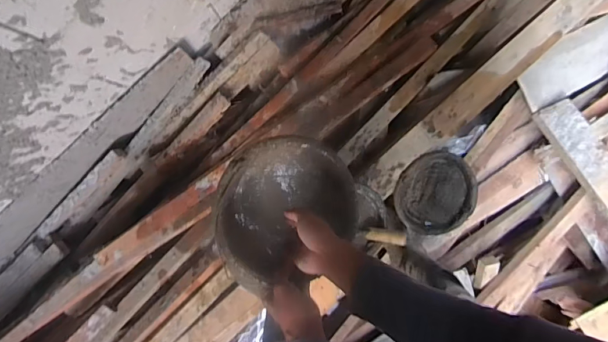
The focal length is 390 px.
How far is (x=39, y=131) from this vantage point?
890 millimetres

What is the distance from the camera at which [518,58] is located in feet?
4.181

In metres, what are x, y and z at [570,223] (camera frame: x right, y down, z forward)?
(0.882, 0.171, 1.344)

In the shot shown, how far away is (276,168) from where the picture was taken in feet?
2.319

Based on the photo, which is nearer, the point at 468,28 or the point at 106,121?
the point at 106,121

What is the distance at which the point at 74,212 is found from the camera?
131.4 centimetres

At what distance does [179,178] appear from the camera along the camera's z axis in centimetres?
131.8

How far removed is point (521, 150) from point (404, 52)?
556mm

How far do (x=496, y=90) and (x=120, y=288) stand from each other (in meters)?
1.378

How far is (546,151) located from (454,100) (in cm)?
38.9

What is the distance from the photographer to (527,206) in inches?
56.12

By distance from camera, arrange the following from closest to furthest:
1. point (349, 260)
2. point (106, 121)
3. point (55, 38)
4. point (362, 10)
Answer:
point (349, 260) < point (55, 38) < point (106, 121) < point (362, 10)

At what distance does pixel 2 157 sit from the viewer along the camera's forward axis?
0.841 meters

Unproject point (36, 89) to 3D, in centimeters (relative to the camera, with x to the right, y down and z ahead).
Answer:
(-55.3, -16.8, 76.0)

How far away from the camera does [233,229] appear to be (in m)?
0.690

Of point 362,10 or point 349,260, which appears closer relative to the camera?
point 349,260

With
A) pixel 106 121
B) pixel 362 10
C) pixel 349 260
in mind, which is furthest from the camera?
pixel 362 10

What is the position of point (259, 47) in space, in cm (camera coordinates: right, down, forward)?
(-14.4, -39.5, 120.8)

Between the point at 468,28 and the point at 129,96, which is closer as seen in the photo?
the point at 129,96

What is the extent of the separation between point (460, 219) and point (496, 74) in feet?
1.590

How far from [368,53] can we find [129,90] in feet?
2.443

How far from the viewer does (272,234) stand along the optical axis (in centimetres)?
72.2

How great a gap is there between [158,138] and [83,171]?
260mm
